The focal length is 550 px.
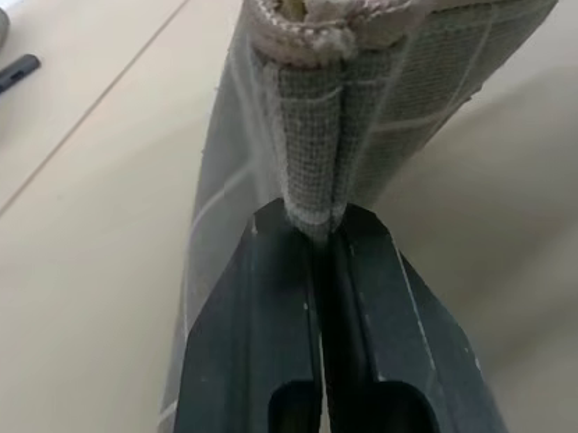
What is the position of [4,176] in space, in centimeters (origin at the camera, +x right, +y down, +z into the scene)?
(-16.1, -2.3, 30.3)

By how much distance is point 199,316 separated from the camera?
67 mm

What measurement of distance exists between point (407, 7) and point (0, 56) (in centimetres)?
49.3

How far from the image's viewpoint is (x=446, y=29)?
0.07 meters

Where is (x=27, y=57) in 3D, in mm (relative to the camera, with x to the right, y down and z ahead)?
(-210, -127, 425)

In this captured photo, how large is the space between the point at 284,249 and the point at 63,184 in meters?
0.24

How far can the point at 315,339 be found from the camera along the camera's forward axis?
2.49 inches

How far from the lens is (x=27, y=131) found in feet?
1.10

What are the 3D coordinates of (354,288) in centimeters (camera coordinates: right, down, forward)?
(0.8, 0.9, 6.8)

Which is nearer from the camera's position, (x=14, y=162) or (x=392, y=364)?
(x=392, y=364)

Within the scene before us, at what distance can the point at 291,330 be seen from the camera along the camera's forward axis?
0.208 feet

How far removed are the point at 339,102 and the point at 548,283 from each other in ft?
0.39

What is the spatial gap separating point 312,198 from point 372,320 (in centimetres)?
1.8

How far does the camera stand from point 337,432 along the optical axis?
7.0cm

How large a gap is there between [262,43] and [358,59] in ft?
0.03

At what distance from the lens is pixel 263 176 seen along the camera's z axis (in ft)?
0.39

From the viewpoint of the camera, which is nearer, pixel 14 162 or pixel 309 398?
pixel 309 398

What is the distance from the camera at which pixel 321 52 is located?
0.06m

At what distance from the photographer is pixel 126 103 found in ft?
1.05
